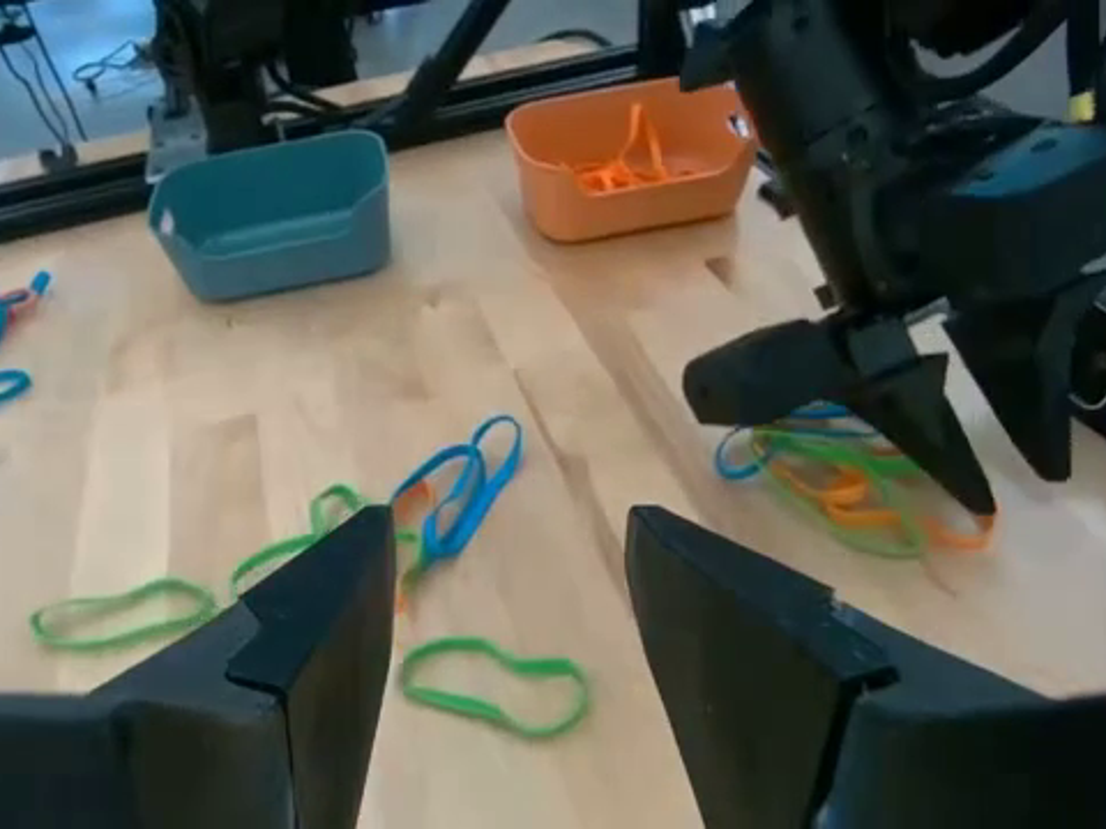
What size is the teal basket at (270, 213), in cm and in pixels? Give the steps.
Real size: about 14.4 cm
Edges: (157, 240), (388, 196)
Size in pixels = sqrt((388 - 157)^2 + (240 - 196)^2) = 235 px
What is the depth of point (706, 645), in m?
0.082
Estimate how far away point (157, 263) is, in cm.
54.0
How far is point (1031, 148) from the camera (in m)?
0.223
